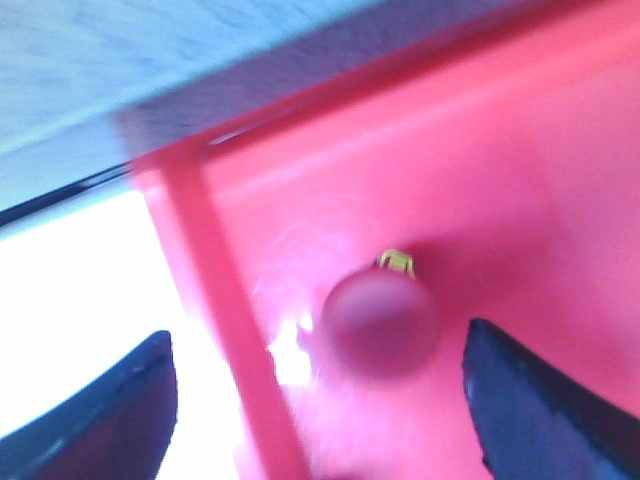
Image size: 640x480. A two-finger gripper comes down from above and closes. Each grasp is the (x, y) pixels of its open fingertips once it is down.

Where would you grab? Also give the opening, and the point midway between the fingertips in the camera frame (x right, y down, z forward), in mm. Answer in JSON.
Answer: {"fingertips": [[304, 297], [462, 336]], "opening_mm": 61, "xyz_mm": [22, 33, 186]}

